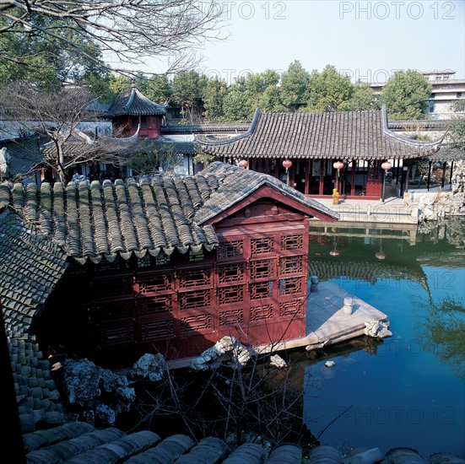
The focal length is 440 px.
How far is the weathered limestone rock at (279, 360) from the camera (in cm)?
778.1
